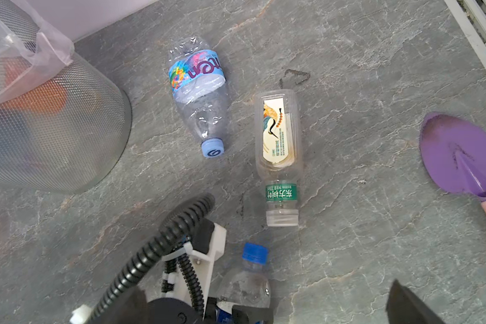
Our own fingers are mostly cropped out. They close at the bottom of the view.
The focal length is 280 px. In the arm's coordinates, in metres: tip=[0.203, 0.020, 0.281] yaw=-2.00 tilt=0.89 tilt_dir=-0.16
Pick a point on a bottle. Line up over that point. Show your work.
Bottle: pixel (196, 76)
Where the gripper would land: (336, 277)
Error right in the image ≈ -0.184 m
Error up in the image ≈ 0.263 m
Image right, in the arm's axes = (cos(yaw), sin(yaw)) = (cos(-2.00), sin(-2.00)) = (-0.416, -0.909)
Image up, in the arm's axes = (-sin(yaw), cos(yaw)) = (0.909, -0.416)
Move = error right × image right + error up × image up = -0.184 × (-0.416, -0.909) + 0.263 × (0.909, -0.416) = (0.316, 0.058) m
New position = tip + move = (0.203, 0.020) + (0.316, 0.058) = (0.519, 0.078) m
Distance to move = √(0.316² + 0.058²) = 0.321 m
Lined up before the move (within 0.02 m)? 0.321 ≥ 0.02, so no
